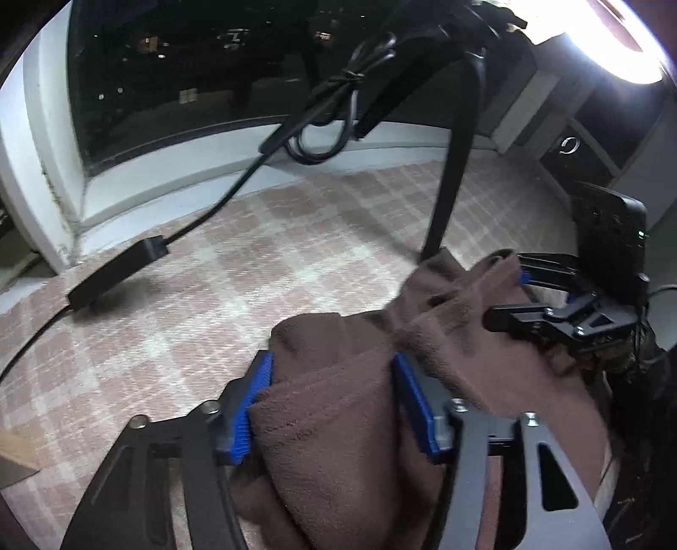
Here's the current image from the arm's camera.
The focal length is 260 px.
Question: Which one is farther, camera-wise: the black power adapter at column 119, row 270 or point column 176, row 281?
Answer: That's point column 176, row 281.

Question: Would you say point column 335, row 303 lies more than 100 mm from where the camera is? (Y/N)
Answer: Y.

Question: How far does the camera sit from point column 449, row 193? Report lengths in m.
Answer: It's about 0.159 m away.

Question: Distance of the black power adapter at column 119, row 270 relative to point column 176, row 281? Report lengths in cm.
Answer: The distance is about 3.7 cm.

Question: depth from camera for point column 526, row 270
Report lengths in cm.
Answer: Looks like 19.5 cm.

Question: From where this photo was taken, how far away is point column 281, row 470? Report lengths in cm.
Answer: About 8.9 cm.

